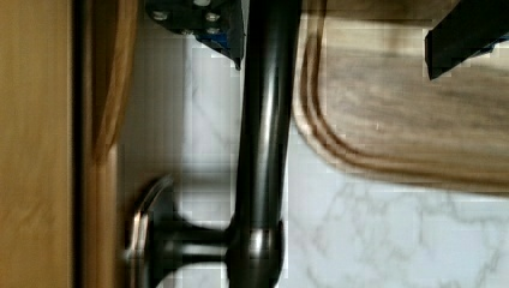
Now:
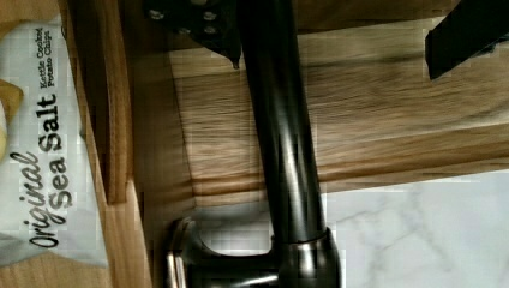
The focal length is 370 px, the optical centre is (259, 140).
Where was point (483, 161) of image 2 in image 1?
out of view
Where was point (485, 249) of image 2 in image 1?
out of view
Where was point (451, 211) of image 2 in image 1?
out of view
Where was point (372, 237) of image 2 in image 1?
[493, 239]
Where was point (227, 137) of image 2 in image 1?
[401, 120]
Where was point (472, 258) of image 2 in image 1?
out of view
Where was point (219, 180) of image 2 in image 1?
[380, 158]
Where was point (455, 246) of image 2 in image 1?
out of view
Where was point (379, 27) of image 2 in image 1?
out of view
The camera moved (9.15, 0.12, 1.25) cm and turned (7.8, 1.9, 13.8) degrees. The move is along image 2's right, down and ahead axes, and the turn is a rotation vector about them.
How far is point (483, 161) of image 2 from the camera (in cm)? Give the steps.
In image 1: out of view, so can't triangulate
Estimated depth: about 21.4 cm
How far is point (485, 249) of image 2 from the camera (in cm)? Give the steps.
In image 1: out of view, so can't triangulate
Estimated depth: about 23.1 cm
